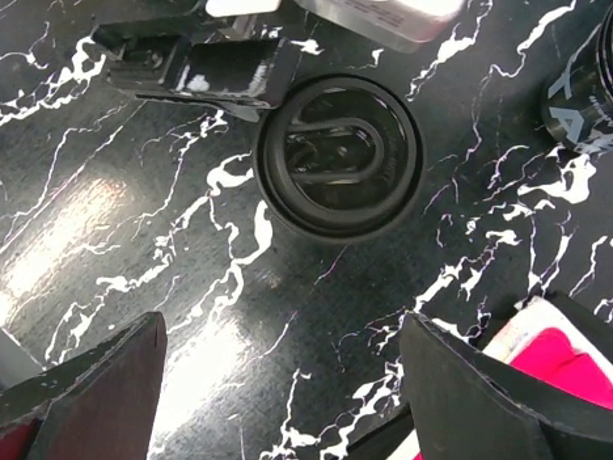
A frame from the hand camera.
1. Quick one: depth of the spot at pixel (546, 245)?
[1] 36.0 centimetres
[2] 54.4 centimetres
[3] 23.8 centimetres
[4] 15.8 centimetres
[1] 36.0 centimetres
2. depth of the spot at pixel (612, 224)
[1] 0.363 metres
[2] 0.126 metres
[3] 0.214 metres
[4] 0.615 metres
[1] 0.363 metres
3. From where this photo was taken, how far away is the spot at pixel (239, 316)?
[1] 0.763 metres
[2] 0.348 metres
[2] 0.348 metres
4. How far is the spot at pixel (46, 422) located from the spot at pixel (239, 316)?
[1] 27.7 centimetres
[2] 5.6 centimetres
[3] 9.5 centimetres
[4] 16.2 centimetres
[1] 27.7 centimetres
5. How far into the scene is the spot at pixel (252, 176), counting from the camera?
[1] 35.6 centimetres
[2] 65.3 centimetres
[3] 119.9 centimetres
[1] 35.6 centimetres
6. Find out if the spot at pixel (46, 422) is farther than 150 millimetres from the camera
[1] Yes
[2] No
[2] No
